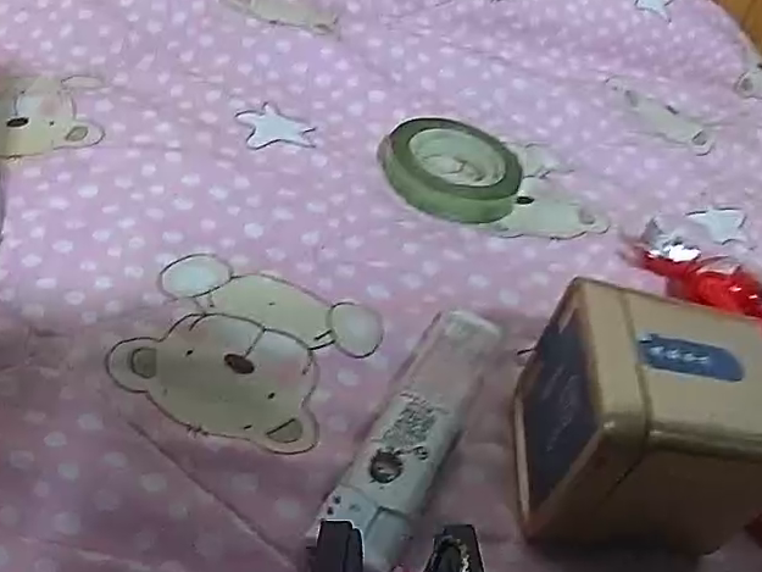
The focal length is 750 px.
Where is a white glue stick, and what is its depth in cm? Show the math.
Pixel: (413, 434)
Opposite edges: (372, 426), (443, 464)
Size in the image = √((443 − 372)² + (464 − 426)²) = 81 px
Physical size ≈ 1.8 cm
Depth = focal length × physical size ÷ size in the image = 750 × 1.8 ÷ 81 = 16.7 cm
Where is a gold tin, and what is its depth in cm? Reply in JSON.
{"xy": [651, 428], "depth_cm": 14.0}
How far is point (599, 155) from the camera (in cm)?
29.3
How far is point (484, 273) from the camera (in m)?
0.227
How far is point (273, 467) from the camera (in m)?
0.164
